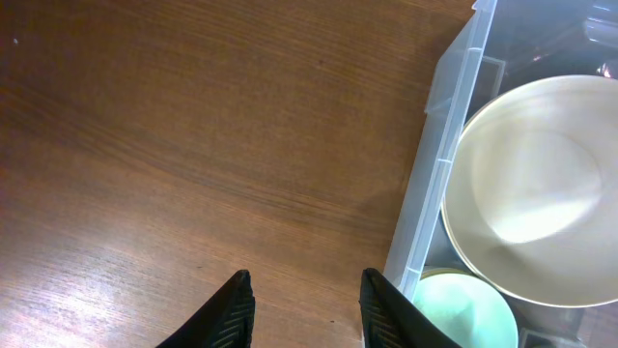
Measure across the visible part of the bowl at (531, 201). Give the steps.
True span ≈ 19.5 cm
Opposite edges: (530, 83), (530, 301)
Span in the image = 301 - 83 = 218 px
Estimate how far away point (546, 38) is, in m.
0.281
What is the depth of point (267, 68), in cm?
35.9
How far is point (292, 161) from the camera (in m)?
0.360
